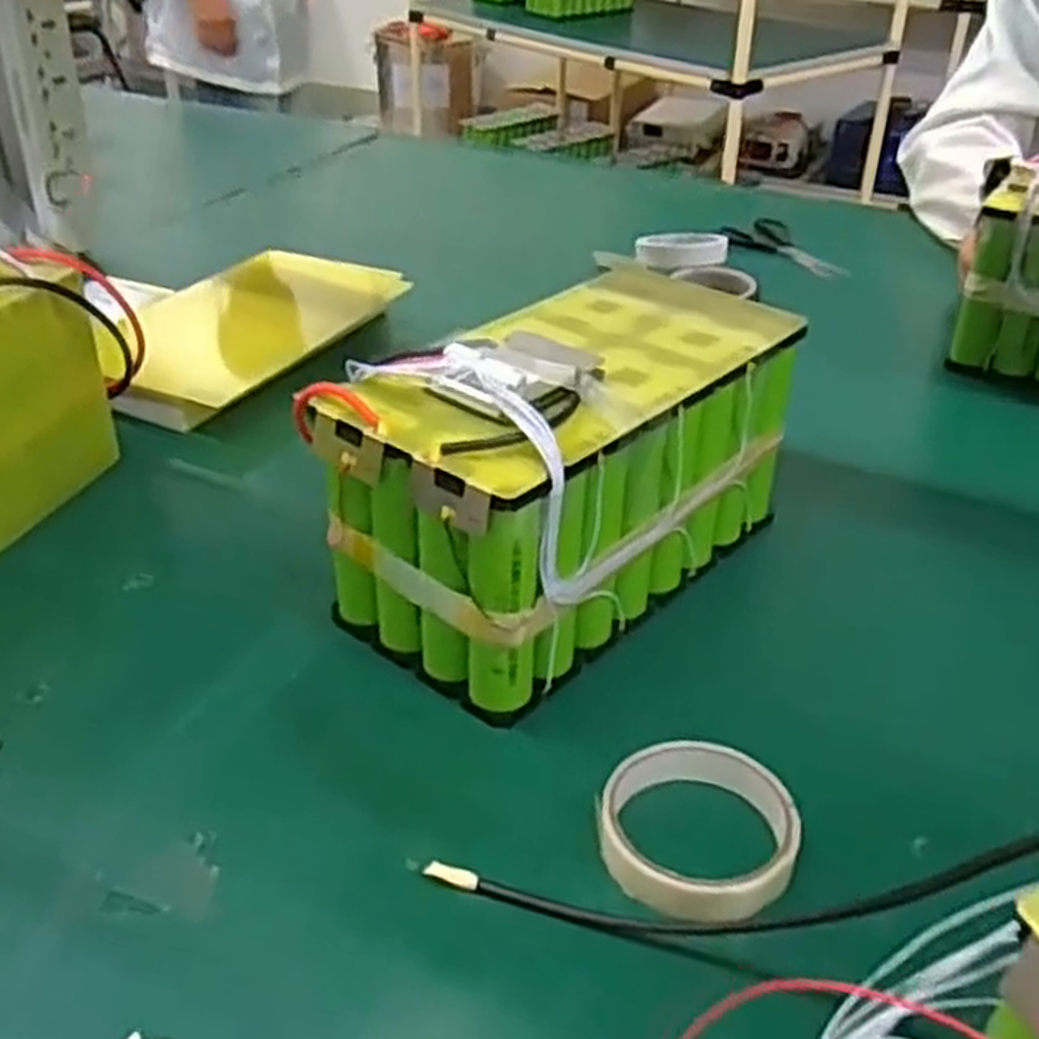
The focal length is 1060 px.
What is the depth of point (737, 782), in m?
0.467
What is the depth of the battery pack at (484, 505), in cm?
62.4
